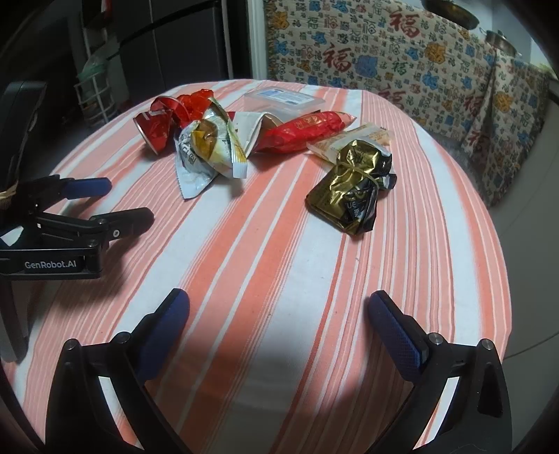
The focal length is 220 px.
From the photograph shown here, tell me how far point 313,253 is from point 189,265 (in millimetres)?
75

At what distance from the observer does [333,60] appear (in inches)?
26.83

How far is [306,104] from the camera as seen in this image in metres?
0.202

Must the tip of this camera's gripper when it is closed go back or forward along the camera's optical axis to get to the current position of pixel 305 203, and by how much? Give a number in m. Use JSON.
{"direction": "forward", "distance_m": 0.021}

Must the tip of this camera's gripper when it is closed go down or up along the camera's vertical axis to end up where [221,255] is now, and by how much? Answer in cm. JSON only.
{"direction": "up", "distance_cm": 2.2}

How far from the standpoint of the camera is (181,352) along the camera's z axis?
0.294 feet

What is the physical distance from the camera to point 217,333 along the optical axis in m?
0.097

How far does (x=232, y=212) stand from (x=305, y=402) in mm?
123

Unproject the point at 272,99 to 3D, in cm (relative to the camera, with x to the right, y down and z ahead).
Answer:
(-0.5, -14.8, 21.2)

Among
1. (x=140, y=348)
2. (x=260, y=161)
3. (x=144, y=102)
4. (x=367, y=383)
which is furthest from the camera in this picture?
(x=144, y=102)

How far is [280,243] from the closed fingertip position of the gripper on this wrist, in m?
0.029

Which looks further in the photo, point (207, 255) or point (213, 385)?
point (207, 255)

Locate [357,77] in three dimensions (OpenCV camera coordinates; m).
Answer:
(0.341, -0.646, 0.697)

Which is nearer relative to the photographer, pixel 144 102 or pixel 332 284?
pixel 332 284

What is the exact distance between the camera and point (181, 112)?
0.580 ft

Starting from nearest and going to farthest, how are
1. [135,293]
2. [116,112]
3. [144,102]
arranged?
[135,293], [144,102], [116,112]

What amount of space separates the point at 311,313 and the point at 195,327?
61 millimetres

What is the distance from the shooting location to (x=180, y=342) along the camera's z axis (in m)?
0.093

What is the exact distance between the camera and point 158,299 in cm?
10.7

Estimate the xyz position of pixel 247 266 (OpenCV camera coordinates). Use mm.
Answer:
(-17, 21, 121)

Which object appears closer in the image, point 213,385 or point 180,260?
point 213,385

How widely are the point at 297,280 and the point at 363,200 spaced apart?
6.3cm

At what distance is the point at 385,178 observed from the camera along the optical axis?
13.4cm

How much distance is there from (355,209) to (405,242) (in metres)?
0.045

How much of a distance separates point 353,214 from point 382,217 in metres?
0.034

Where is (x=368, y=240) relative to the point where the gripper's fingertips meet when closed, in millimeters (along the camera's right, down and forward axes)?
(57, -30, 0)

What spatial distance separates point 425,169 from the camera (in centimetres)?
17.6
